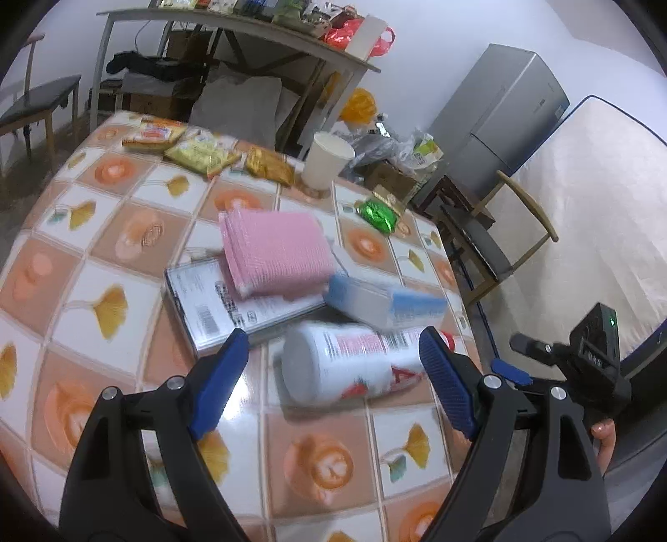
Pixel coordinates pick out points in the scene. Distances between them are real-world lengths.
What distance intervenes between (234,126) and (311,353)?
136.3cm

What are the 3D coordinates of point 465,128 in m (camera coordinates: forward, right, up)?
(1.466, 0.930, 0.982)

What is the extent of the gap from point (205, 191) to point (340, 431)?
31.9 cm

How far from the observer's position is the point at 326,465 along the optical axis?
0.162 meters

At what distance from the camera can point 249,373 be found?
0.189 metres

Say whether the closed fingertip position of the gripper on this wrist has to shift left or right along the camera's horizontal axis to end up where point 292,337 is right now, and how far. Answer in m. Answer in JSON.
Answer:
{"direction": "left", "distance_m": 0.033}

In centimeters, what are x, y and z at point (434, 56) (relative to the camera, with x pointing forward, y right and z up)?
(144.0, 80.7, 170.0)

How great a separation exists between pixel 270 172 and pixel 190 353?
0.979 feet

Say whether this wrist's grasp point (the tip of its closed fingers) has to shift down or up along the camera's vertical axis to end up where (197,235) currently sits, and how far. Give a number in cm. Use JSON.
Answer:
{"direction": "up", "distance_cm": 6.8}

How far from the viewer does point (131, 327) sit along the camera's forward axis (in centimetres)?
15.6

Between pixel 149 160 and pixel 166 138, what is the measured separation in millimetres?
49

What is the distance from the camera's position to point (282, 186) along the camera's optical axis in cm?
38.7

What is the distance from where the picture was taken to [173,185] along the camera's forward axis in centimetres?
27.5

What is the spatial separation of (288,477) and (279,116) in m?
1.506

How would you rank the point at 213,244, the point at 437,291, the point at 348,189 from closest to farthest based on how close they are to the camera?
the point at 213,244 → the point at 437,291 → the point at 348,189

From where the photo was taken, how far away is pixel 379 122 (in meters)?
1.717

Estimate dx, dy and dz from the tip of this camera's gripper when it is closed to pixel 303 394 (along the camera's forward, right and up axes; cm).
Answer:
(3.6, -2.3, -5.7)

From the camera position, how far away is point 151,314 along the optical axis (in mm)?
174

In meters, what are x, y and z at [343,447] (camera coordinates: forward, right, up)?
(0.179, 0.007, -0.155)

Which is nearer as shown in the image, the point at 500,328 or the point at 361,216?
the point at 361,216

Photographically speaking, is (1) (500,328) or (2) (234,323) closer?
(2) (234,323)

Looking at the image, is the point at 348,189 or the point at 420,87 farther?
the point at 420,87

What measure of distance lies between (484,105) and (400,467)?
1995 millimetres

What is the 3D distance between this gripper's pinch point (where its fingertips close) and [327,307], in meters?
0.116

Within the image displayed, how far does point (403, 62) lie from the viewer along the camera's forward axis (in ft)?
4.987

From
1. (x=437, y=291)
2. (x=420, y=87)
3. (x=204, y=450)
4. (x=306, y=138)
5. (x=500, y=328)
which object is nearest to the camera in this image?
(x=204, y=450)

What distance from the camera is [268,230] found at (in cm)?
22.4
